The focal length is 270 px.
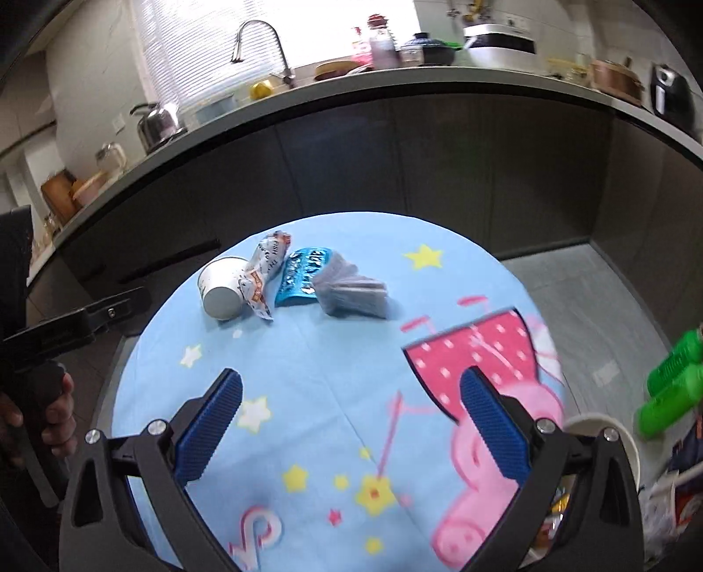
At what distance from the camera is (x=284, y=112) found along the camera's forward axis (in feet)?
2.035

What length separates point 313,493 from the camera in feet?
0.551

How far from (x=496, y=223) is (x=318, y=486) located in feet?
3.457

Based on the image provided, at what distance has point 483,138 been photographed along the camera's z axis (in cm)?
69.5

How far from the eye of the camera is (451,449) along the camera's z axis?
172 mm

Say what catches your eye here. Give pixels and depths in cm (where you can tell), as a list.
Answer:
- tipped white paper cup [222, 286]: 29.9 cm
- blue packet [298, 275]: 33.9 cm
- crumpled white wrapper [261, 272]: 31.9 cm
- grey counter [396, 88]: 59.3 cm
- white trash bin [630, 449]
- grey folded packet [353, 293]: 27.1 cm

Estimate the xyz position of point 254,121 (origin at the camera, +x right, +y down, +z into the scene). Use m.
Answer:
(-0.285, -0.493, 0.624)

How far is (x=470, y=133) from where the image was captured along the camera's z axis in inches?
26.97

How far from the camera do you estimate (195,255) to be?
0.916 meters

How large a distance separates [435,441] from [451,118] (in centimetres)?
83.2

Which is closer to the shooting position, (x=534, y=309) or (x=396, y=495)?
(x=396, y=495)

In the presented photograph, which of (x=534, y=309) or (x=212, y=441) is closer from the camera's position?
(x=212, y=441)

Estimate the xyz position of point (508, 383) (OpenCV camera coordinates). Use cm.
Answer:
(13.3, 7.8, 19.4)

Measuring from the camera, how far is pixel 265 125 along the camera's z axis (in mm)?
638

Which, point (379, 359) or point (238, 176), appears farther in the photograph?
point (238, 176)

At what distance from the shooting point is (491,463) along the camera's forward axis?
0.153 m

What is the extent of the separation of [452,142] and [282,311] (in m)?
0.742

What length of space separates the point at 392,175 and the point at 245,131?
471 mm
